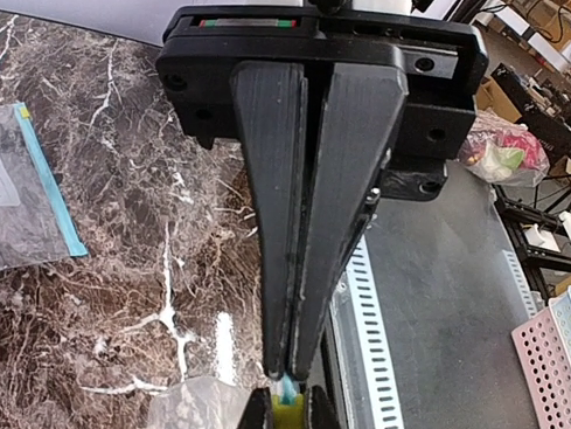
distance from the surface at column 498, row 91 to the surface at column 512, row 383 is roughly 3239 mm
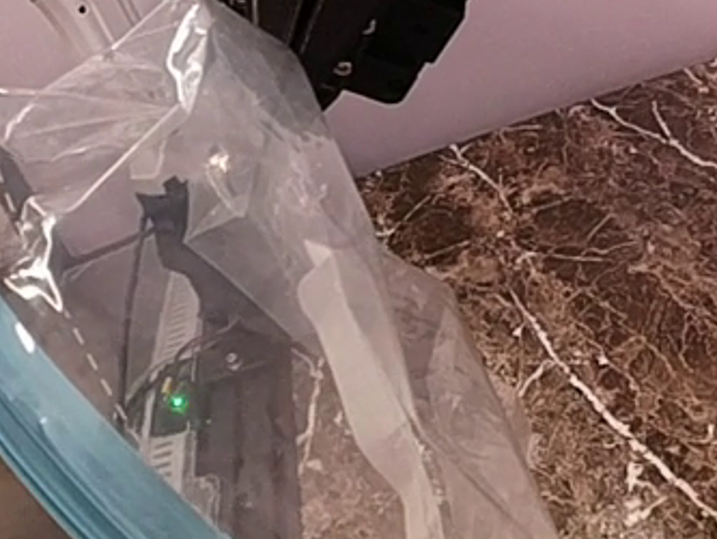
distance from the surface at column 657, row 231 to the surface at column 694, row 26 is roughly 362 mm
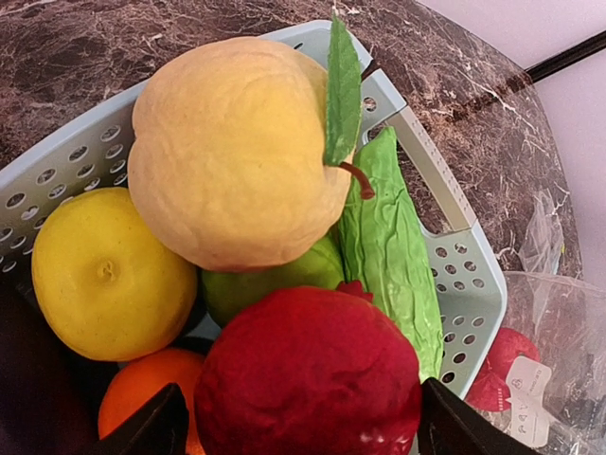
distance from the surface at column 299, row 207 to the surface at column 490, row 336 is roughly 162 mm
